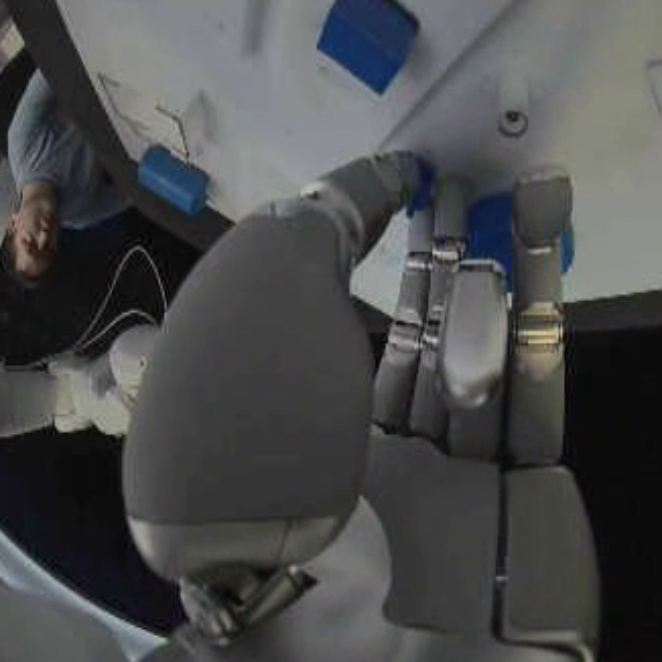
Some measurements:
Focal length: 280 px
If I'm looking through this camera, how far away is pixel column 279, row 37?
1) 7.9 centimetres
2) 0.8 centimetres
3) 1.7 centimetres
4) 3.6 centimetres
1
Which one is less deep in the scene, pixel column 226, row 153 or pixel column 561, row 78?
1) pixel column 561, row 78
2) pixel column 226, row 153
1
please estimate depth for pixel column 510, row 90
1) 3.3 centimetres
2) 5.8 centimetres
2
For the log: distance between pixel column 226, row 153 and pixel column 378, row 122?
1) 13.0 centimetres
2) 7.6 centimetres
1
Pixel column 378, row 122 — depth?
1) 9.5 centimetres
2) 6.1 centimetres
1
